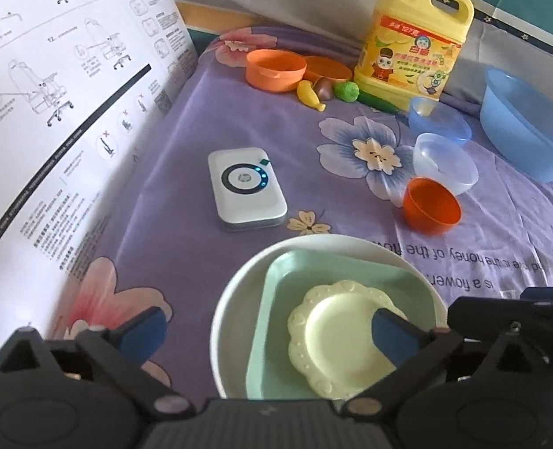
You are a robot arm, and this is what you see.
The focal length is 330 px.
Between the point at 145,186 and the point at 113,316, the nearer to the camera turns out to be the point at 113,316.
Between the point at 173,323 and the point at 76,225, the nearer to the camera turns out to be the point at 173,323.
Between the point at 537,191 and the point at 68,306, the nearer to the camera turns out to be the point at 68,306.
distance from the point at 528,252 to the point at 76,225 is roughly 518 millimetres
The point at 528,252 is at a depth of 330 millimetres.
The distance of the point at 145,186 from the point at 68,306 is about 136 millimetres.
